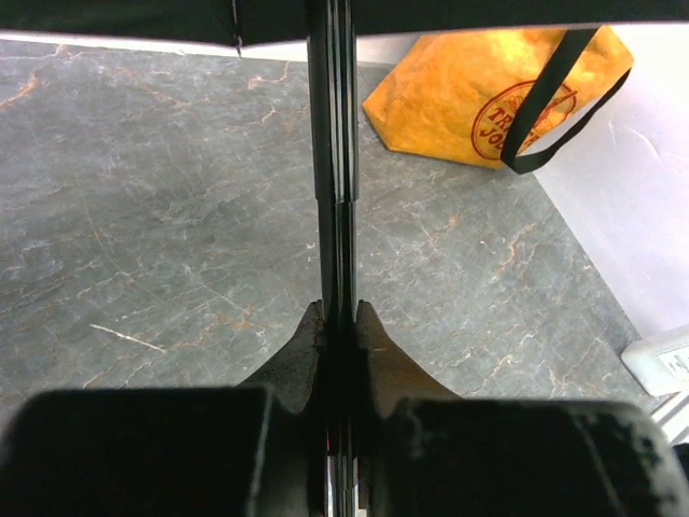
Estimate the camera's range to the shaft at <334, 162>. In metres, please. 0.097 m
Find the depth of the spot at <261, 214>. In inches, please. 20.0 in
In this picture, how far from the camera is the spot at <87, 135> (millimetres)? 466 mm
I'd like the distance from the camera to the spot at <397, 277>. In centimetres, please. 54.8 cm
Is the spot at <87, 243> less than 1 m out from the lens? Yep
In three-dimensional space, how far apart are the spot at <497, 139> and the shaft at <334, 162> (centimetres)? 64.1 cm
